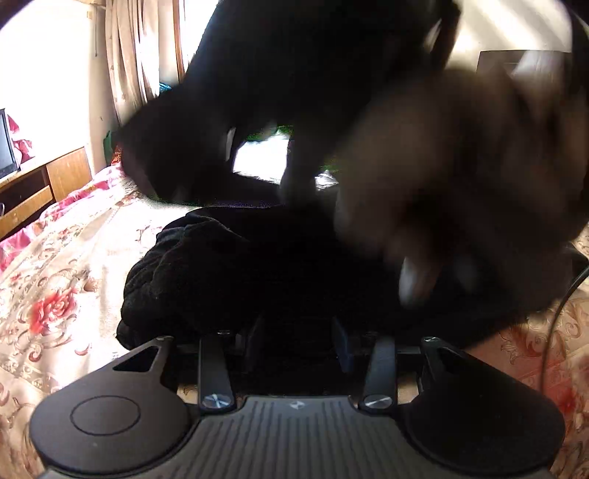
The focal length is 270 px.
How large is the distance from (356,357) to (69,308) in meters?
0.265

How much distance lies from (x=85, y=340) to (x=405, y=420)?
0.744 ft

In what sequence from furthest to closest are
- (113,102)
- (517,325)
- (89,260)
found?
(113,102), (89,260), (517,325)

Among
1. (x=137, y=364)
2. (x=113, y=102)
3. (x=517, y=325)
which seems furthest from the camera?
(x=113, y=102)

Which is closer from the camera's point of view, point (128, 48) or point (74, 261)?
point (74, 261)

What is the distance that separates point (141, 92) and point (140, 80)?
0.362 feet

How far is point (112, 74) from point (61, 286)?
2.405 metres

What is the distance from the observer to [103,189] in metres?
0.631

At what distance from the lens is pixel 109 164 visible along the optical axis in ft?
6.022

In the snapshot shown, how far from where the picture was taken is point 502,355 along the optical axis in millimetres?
124

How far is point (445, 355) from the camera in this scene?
0.259 feet

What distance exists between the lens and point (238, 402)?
0.201 feet

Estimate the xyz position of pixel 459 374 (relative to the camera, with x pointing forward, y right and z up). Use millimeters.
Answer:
(64, 48, -35)

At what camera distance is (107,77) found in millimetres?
1597

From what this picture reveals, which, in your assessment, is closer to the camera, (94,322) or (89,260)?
(94,322)

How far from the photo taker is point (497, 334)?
5.42 inches

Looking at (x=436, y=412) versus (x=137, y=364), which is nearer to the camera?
(x=436, y=412)

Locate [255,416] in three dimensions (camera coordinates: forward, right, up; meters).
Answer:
(0.055, -0.009, -0.037)

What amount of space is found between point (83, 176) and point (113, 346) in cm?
138.9

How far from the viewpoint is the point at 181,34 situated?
5.398 ft

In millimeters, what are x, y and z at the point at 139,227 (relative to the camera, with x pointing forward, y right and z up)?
(328, -212, 38)

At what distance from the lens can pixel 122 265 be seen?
256 mm

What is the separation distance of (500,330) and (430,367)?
11.6 cm
